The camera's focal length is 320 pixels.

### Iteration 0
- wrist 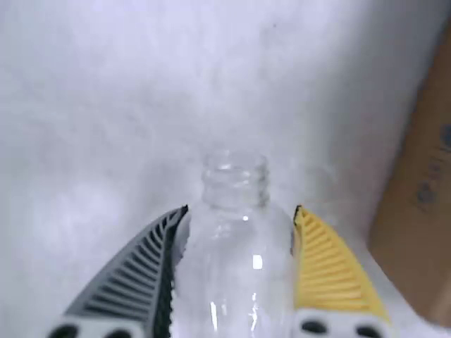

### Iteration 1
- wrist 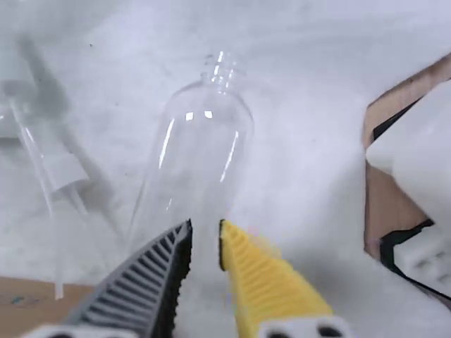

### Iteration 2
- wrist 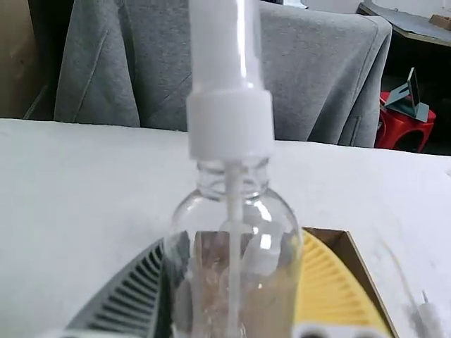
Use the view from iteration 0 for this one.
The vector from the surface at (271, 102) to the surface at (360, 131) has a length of four centimetres.
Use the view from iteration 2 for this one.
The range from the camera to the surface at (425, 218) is thirty-nine centimetres.
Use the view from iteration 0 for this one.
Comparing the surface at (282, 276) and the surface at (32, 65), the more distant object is the surface at (32, 65).
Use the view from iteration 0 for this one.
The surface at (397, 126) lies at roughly thirteen centimetres from the camera.
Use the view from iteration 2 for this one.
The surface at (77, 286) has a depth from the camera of twenty-eight centimetres.
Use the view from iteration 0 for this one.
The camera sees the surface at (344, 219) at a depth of fifteen centimetres.
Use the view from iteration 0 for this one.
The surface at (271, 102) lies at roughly thirteen centimetres from the camera.
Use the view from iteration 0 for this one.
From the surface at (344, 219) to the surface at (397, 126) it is five centimetres.
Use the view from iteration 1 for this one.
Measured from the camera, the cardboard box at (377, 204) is sixteen centimetres away.
